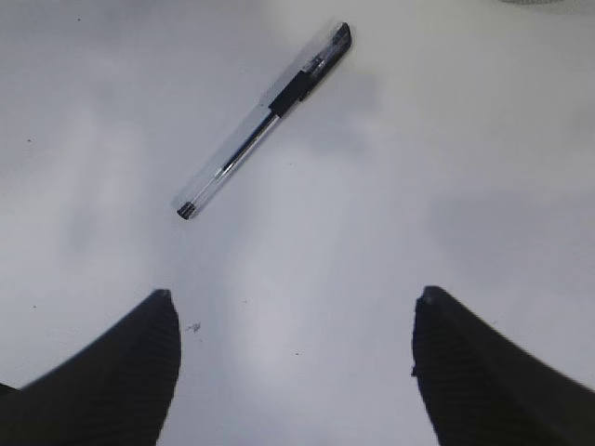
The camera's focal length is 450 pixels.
From the viewpoint of this photo, the point at (534, 373) is 3.1 in away.
The camera depth at the point at (174, 78) is 10.6 in.
For the point at (34, 361) versus the point at (448, 306), the deeper object is the point at (34, 361).
From where the picture was taken, the point at (351, 224) is about 11.2 in away.
